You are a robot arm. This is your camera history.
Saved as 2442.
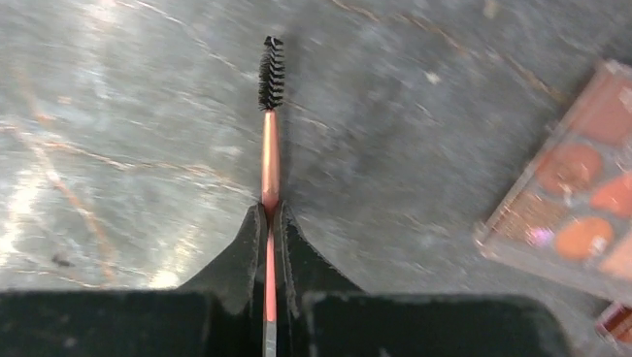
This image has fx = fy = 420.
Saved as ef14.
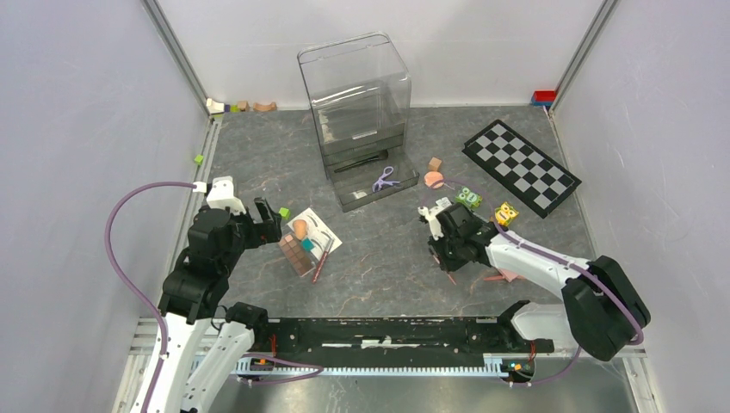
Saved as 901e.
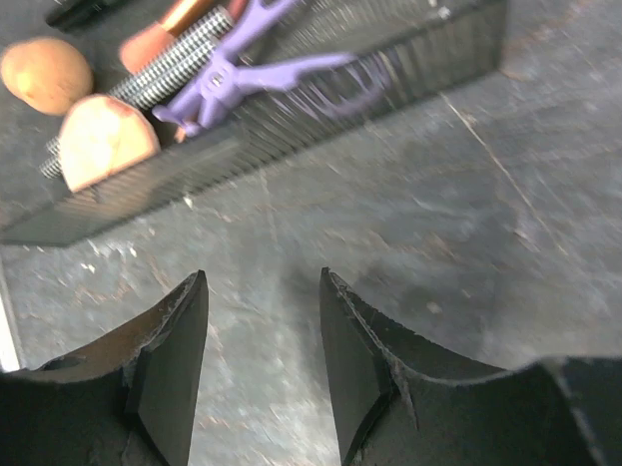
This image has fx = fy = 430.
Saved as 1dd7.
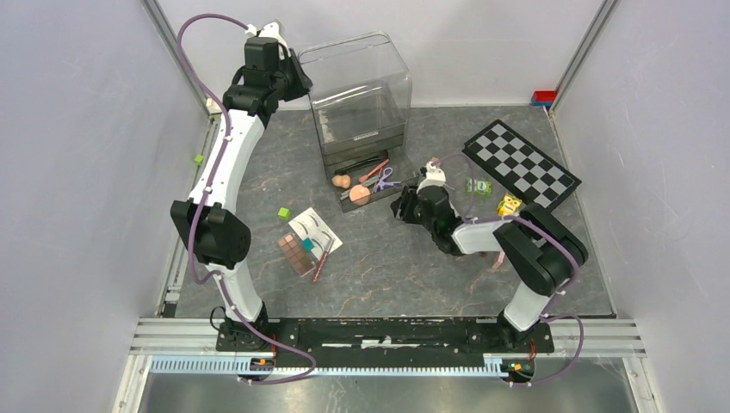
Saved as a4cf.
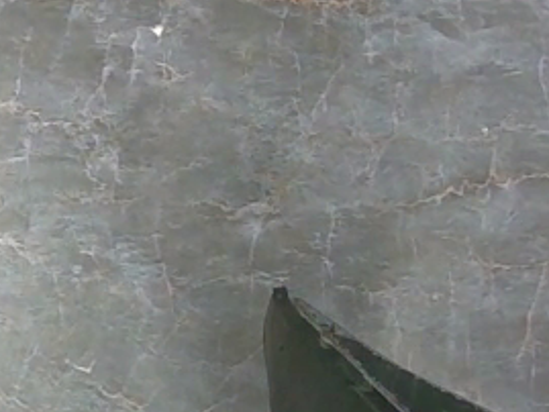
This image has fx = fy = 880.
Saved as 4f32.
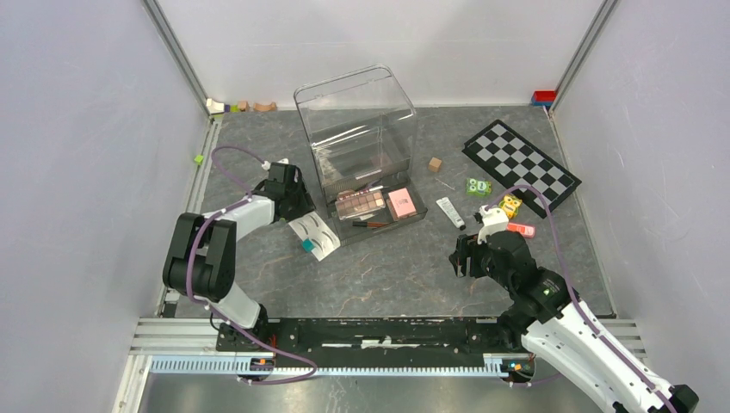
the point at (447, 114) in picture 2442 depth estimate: 137 mm
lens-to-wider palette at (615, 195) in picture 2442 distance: 146 mm
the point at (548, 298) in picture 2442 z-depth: 176 mm
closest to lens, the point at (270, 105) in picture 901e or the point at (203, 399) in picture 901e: the point at (270, 105) in picture 901e
